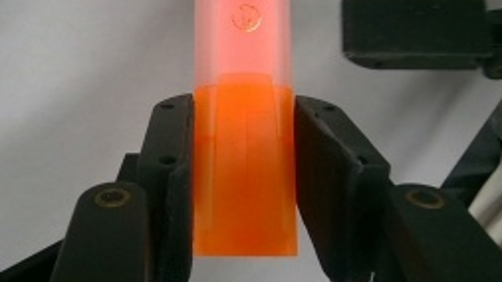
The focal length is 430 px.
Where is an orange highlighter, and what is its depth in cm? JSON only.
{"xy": [245, 193], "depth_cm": 9.0}
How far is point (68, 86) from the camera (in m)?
0.143
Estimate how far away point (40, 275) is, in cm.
6.8
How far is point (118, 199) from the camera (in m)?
0.071
